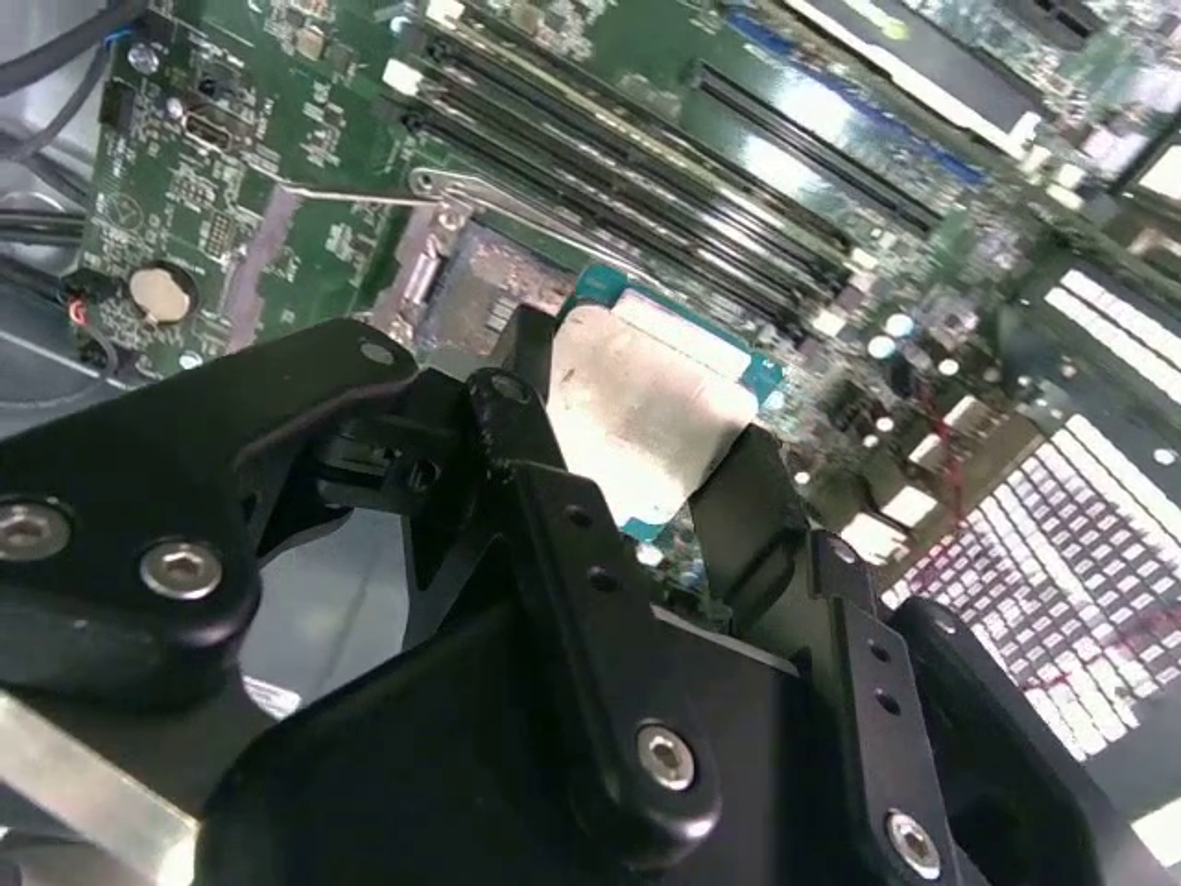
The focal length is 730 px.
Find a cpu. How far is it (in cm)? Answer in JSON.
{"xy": [650, 412], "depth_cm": 14.9}
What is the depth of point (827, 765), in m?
0.078
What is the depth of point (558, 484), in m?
0.093
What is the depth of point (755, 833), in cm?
7.0
